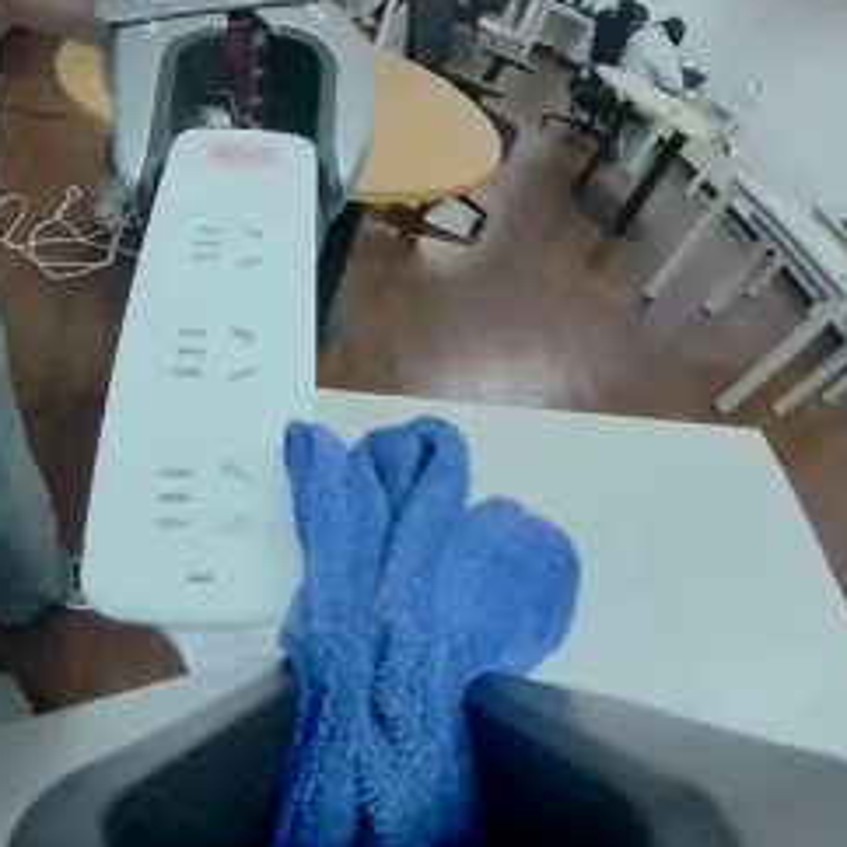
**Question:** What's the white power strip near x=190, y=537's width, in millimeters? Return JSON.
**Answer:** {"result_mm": 53}

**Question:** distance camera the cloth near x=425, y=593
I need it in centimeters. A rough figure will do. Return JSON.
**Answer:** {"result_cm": 10}

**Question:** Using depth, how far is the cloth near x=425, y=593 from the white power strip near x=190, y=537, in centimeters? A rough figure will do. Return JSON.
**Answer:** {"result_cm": 5}

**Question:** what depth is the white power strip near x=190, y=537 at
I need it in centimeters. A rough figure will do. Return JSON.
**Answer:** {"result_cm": 11}

